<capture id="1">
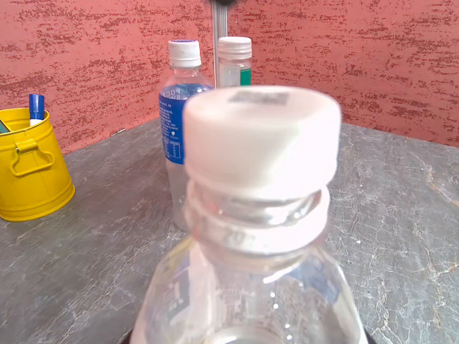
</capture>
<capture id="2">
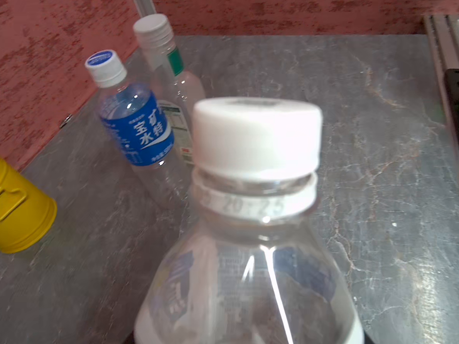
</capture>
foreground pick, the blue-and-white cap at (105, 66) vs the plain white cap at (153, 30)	The blue-and-white cap
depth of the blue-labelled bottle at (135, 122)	0.271 m
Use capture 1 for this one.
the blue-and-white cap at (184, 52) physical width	0.030 m
